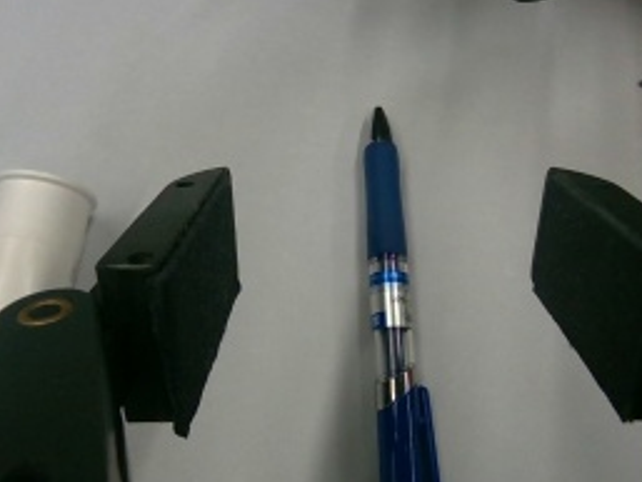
Input: what depth is the spot at (453, 303) at
Use cm. Tell me briefly.
Output: The spot at (453, 303) is at a depth of 16 centimeters.
Input: Depth to the spot at (31, 48), please. Use cm. Answer in a sentence.
Output: Judging by eye, the spot at (31, 48) is 19 centimeters from the camera.
Input: How far back from the lens is the spot at (191, 188), in cm? Answer in a sentence.
Output: From the lens, the spot at (191, 188) is about 10 centimeters away.
